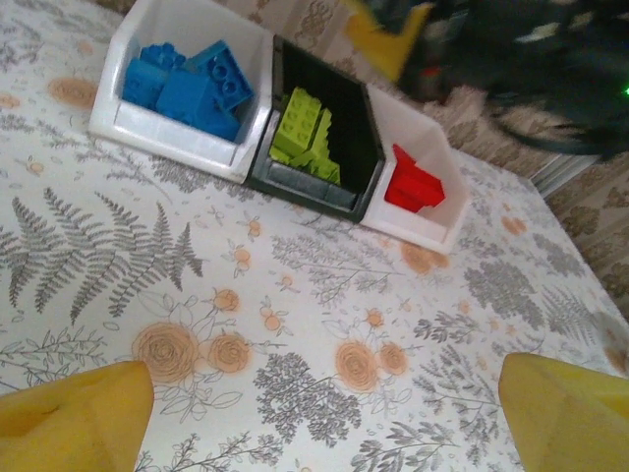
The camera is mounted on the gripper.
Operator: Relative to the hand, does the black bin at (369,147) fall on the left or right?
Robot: right
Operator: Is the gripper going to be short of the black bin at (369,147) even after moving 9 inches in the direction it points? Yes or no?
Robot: yes
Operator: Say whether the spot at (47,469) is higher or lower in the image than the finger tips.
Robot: lower
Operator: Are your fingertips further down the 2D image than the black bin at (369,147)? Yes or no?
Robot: yes
